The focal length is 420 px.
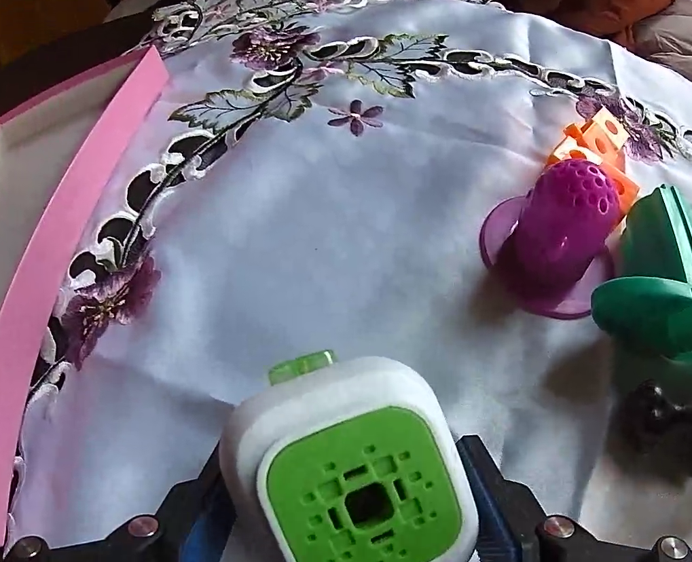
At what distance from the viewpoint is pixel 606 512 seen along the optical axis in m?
0.095

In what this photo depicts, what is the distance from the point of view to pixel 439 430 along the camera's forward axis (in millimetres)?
78

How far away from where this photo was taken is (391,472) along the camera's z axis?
7.3cm

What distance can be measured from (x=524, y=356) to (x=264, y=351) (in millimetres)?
85

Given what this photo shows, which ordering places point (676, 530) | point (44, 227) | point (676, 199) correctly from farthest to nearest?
1. point (44, 227)
2. point (676, 199)
3. point (676, 530)

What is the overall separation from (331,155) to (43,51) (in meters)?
0.640

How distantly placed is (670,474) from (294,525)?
4.91 inches

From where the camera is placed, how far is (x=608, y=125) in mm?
159

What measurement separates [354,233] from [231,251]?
4.7 centimetres

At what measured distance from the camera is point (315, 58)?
240 mm

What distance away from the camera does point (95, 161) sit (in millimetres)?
181

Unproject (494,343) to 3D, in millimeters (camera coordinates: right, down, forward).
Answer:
(48, 20, 129)

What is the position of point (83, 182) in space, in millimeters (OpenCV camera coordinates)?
(-128, -52, 173)

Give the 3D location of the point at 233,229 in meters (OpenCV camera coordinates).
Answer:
(-0.044, -0.021, 0.161)

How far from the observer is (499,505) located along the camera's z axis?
3.00 inches

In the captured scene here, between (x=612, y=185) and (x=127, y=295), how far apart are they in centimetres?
18.1

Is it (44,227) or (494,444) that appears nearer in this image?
(494,444)

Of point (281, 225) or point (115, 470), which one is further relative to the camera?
point (281, 225)

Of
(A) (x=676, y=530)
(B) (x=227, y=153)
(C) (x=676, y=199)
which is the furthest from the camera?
(B) (x=227, y=153)

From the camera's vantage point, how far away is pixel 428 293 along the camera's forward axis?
14.1 cm

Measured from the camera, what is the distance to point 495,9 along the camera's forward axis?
0.902ft

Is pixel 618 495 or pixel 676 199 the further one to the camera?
pixel 676 199

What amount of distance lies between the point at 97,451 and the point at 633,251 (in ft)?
0.684
